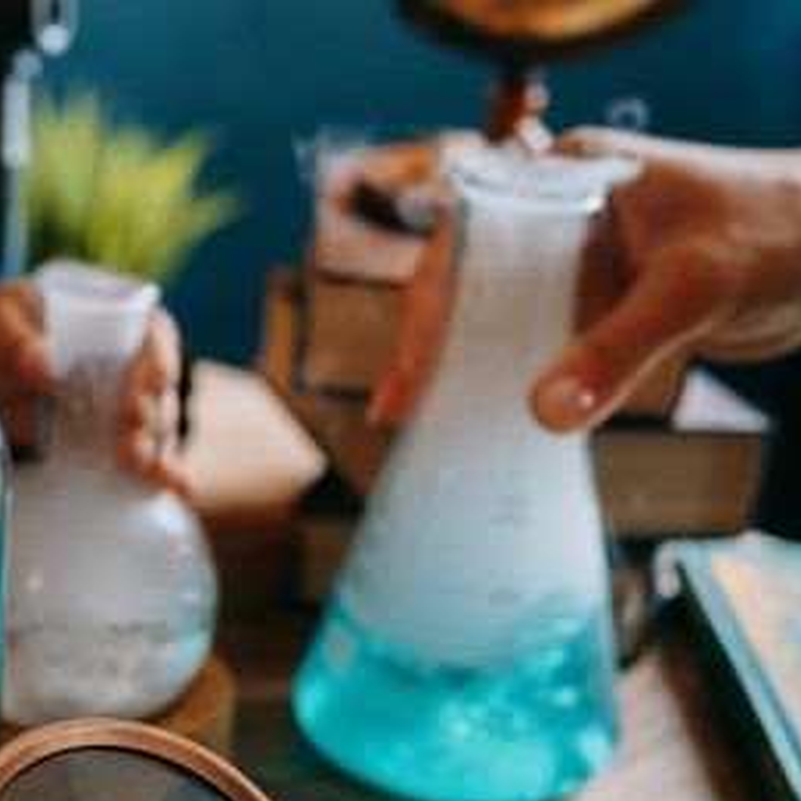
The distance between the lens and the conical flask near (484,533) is 748 millimetres.
